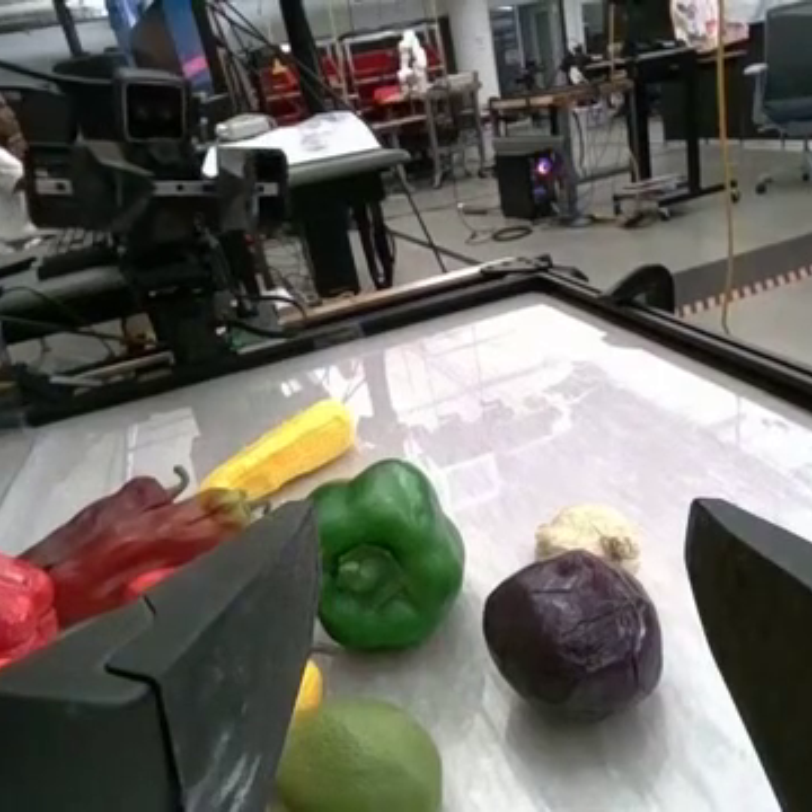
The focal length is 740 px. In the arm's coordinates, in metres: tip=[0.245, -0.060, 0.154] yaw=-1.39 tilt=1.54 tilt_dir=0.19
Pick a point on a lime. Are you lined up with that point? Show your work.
Lime: pixel (359, 758)
Spot straight below the gripper: below the image
Offset right in the image ≈ -0.060 m
Offset up in the image ≈ 0.086 m
Image right, in the arm's axes = (cos(yaw), sin(yaw)) = (cos(-1.39), sin(-1.39)) = (0.180, -0.984)
Image up, in the arm's axes = (-sin(yaw), cos(yaw)) = (0.984, 0.180)
Move = offset right × image right + offset up × image up = -0.060 × (0.180, -0.984) + 0.086 × (0.984, 0.180) = (0.074, 0.075) m
New position = tip + move = (0.245, -0.060) + (0.074, 0.075) = (0.319, 0.015) m
Length of the move = √(0.074² + 0.075²) = 0.105 m
Lined up (within 0.02 m)? 0.105 ≥ 0.02, so no
